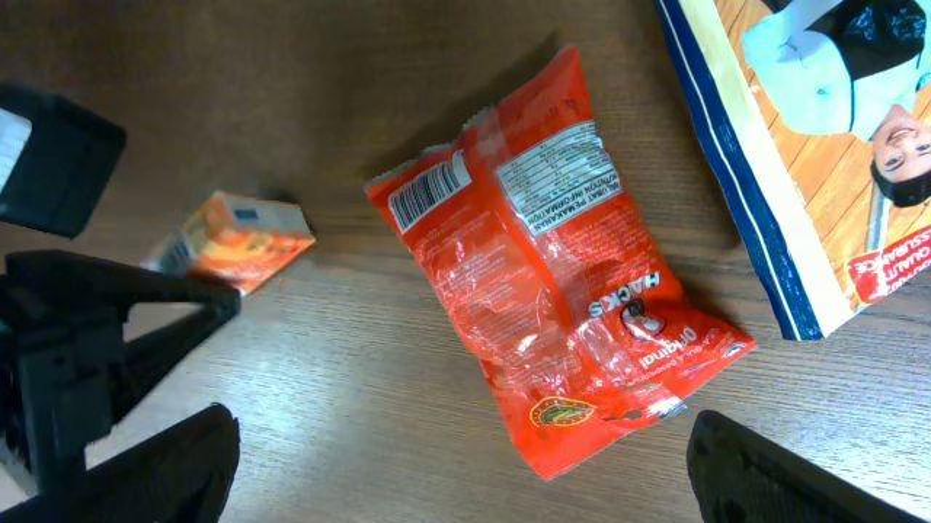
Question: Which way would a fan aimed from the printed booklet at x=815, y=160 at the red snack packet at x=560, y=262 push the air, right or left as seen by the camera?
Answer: left

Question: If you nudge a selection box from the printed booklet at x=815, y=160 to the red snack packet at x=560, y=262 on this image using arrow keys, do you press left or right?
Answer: left

